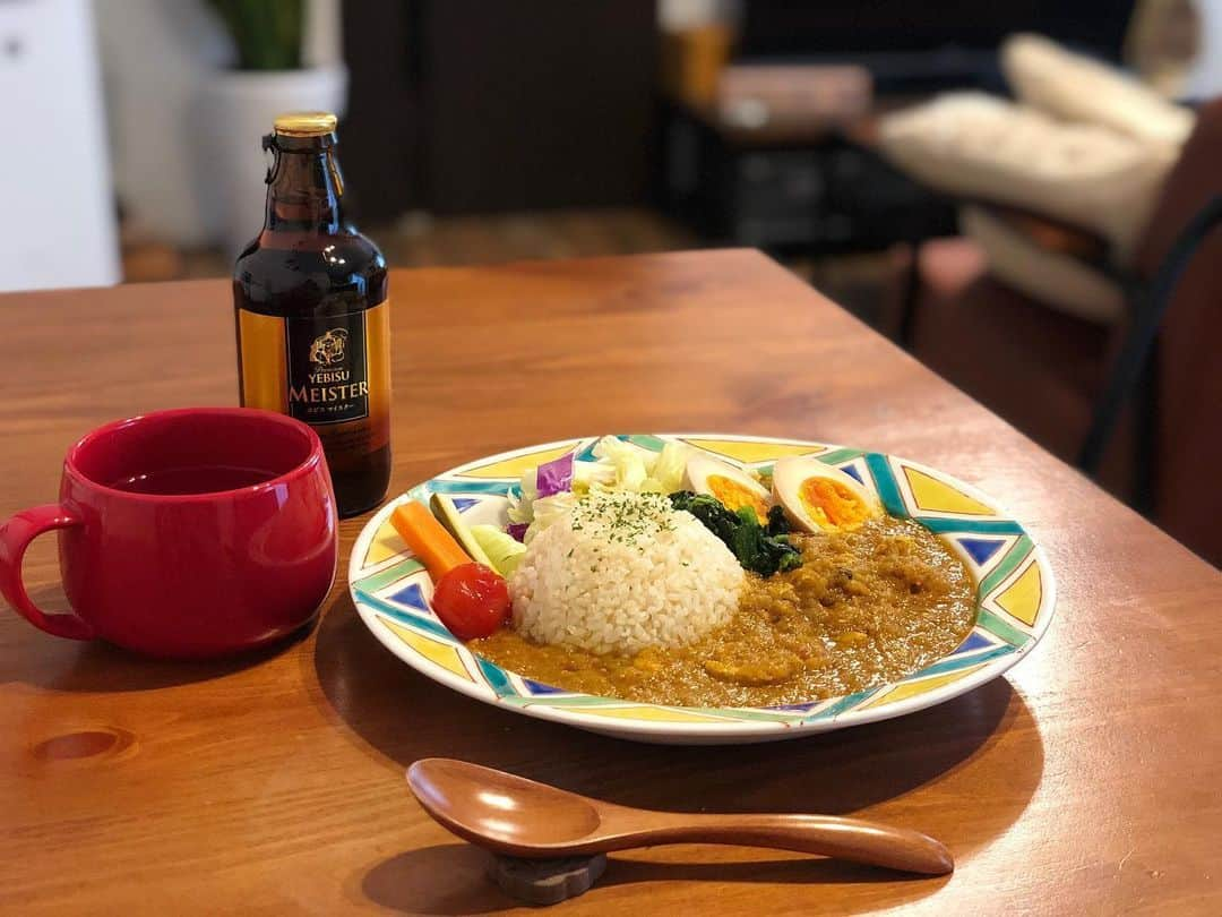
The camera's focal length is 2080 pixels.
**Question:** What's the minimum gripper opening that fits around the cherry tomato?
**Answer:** 2.9 cm

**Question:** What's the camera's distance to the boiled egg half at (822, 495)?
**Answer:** 89.3 cm

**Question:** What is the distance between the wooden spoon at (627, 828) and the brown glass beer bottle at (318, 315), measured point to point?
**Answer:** 27.0 cm

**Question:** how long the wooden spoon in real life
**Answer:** 17.9 cm

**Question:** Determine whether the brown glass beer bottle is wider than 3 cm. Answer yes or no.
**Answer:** Yes

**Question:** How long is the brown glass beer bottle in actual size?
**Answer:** 16.4 cm

